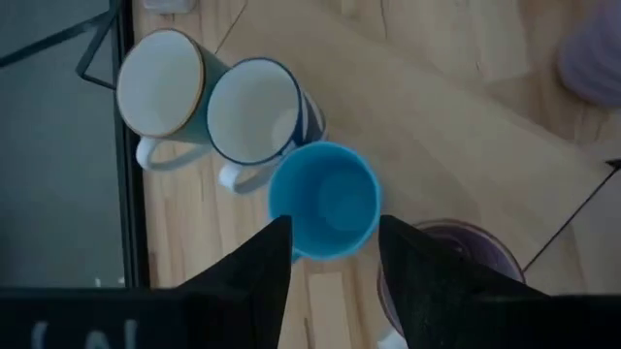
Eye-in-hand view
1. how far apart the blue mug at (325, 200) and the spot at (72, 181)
approx. 0.456 m
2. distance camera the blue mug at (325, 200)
approx. 0.320 m
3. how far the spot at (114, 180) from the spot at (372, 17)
approx. 0.439 m
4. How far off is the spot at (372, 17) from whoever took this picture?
approx. 0.367 m
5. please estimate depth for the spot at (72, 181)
approx. 0.516 m
